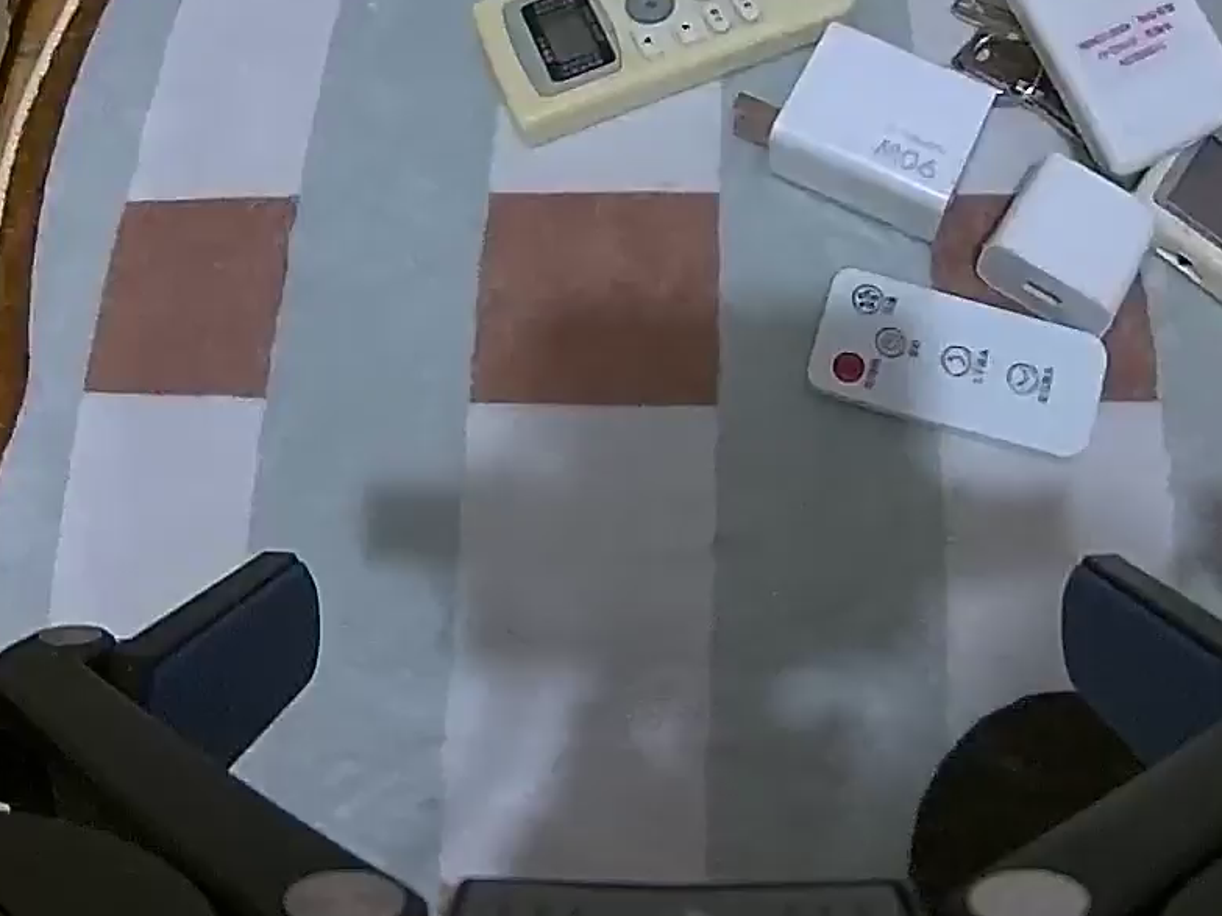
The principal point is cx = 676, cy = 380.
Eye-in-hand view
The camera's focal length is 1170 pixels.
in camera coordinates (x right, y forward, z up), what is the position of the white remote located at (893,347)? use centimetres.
6.2, 32.9, -1.4

